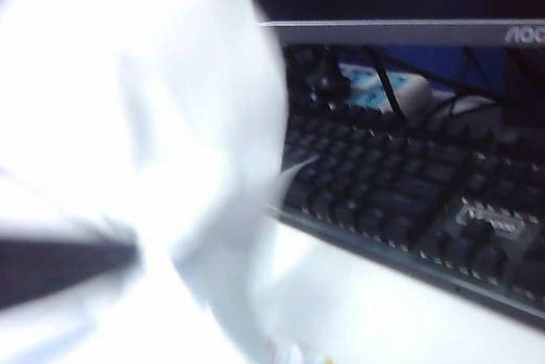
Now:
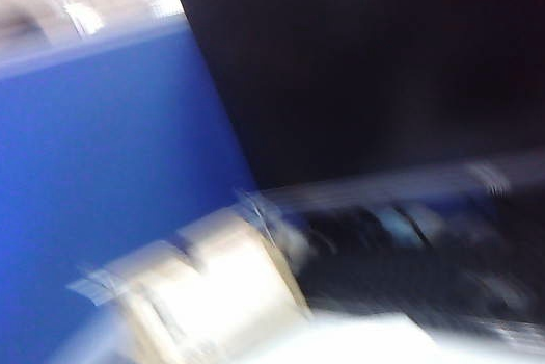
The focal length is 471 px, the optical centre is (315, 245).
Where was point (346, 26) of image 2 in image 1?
out of view
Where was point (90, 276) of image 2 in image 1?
out of view
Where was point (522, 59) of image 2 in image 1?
out of view
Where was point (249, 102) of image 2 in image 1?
out of view
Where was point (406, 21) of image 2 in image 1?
out of view
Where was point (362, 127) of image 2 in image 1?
out of view
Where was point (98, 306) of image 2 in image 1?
out of view
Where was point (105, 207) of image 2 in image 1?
out of view
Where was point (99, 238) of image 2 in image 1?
out of view
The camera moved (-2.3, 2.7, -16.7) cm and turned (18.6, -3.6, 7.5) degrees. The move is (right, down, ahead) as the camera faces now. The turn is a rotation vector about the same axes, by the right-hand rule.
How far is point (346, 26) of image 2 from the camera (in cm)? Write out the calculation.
Same point in image 1: out of view, so can't triangulate
Estimated depth: about 45.4 cm
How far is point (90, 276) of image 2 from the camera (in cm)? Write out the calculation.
Same point in image 1: out of view, so can't triangulate
Estimated depth: about 69.5 cm
